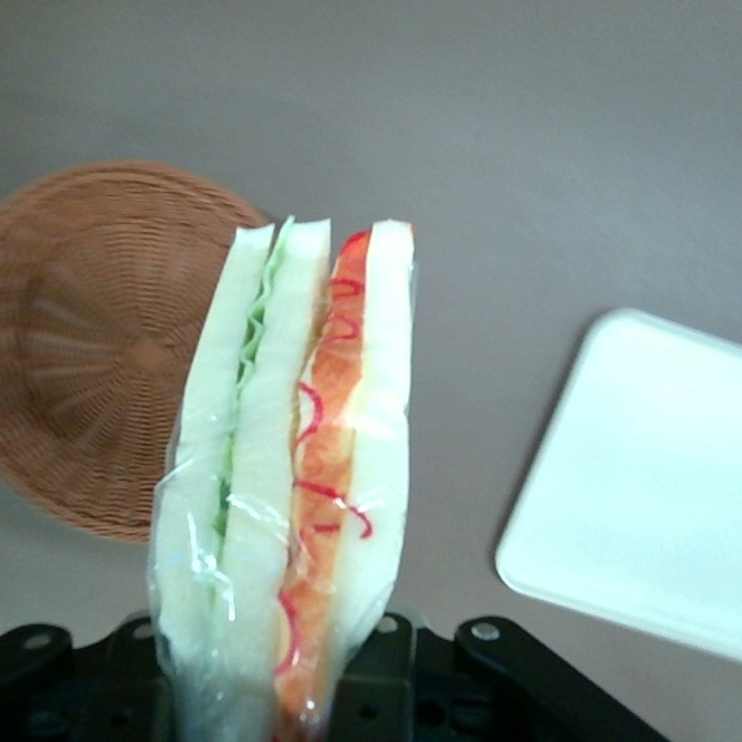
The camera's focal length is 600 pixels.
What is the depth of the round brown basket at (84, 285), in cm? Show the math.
Physical size ~ 28.1 cm
Edges: (18, 490), (143, 162)
Size in the image = sqrt((143 - 18)**2 + (490 - 162)**2) = 351 px
Distance = focal length * physical size / size in the image = 600 * 28.1 / 351 = 48.0 cm
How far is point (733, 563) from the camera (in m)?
0.54
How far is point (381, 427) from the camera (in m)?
0.12
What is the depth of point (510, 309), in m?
0.50
